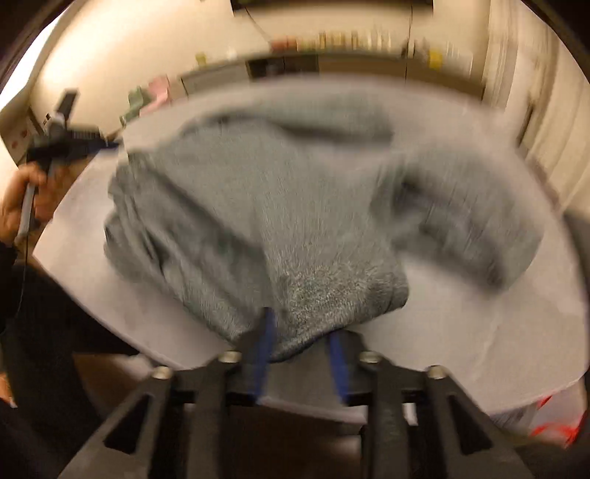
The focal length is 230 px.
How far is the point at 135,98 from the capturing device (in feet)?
4.868

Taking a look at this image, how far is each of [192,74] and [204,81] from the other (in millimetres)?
129

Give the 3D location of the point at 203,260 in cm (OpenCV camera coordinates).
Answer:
(-5.5, 0.5, 12.9)

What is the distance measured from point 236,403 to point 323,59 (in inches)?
60.76

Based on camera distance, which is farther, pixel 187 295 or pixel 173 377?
pixel 187 295

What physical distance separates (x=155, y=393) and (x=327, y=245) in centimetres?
9.4

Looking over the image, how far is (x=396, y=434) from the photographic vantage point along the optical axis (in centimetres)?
4.0

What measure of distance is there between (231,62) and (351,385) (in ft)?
5.676

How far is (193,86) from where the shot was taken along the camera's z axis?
1.281m

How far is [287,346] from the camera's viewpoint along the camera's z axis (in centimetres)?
9.1

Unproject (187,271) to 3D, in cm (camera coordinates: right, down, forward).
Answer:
(-6.4, 1.2, 12.6)

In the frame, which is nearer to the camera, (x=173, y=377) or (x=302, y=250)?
(x=173, y=377)

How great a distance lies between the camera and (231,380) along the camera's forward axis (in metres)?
0.065

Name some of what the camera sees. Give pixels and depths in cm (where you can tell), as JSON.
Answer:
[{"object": "sweater", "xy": [276, 220], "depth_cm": 11.7}, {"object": "table", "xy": [461, 350]}]

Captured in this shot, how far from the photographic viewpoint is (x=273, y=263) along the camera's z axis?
0.105 meters

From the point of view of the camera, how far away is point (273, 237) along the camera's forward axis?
0.366ft

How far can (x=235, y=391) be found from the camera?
2.41 inches
